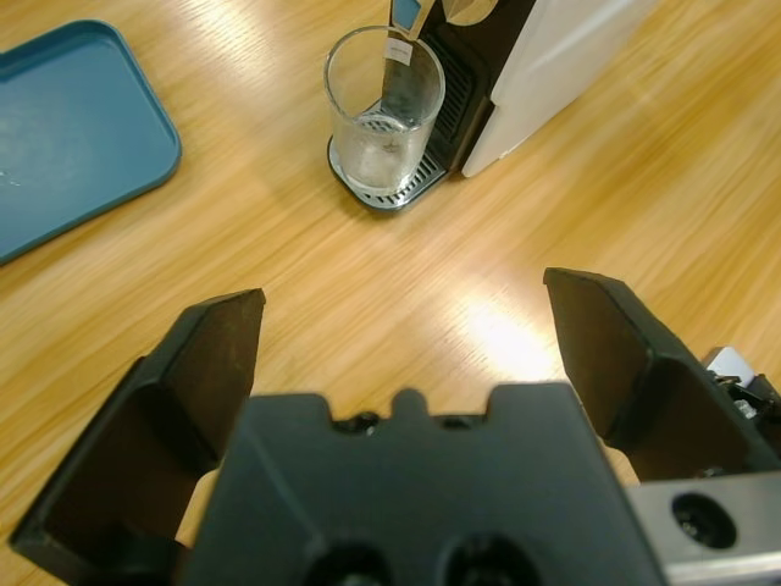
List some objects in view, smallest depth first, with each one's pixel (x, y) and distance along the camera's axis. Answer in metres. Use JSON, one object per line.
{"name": "black coffee machine", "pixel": [508, 72], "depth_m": 0.200}
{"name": "clear glass cup", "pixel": [386, 90], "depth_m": 0.283}
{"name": "blue tray", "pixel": [83, 133], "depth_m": 0.286}

